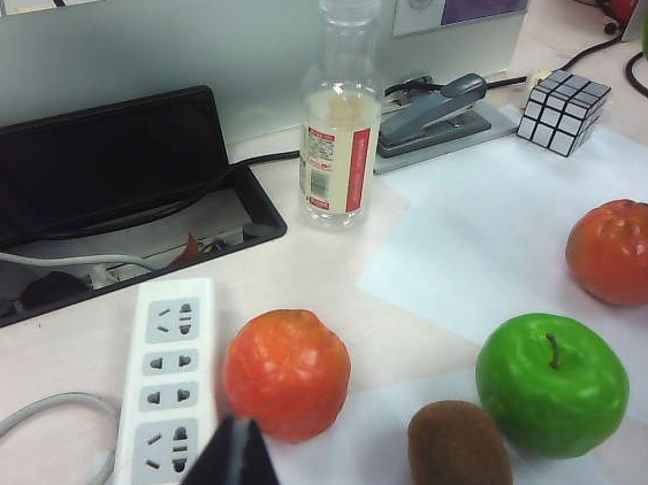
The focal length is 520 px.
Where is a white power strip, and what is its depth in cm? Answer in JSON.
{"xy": [167, 380], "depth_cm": 31.8}
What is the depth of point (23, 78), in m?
0.43
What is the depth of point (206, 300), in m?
0.36
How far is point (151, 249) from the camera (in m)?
0.45
